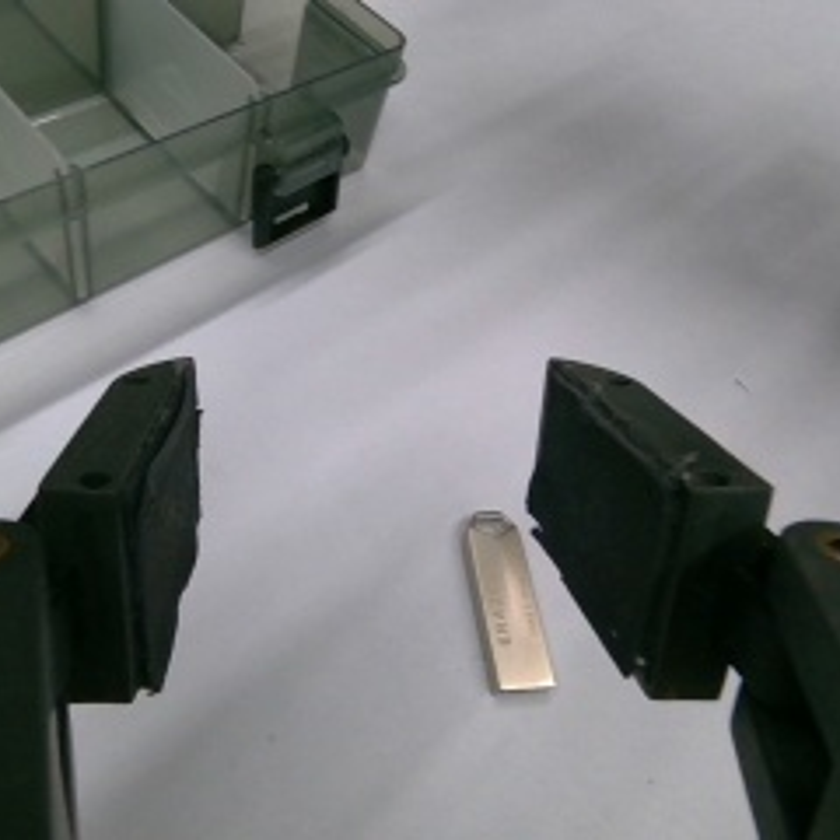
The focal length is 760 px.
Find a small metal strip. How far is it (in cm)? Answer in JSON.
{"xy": [516, 642], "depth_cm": 15.6}
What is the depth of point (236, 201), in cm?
19.2
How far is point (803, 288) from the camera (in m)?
0.24
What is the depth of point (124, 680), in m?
0.08
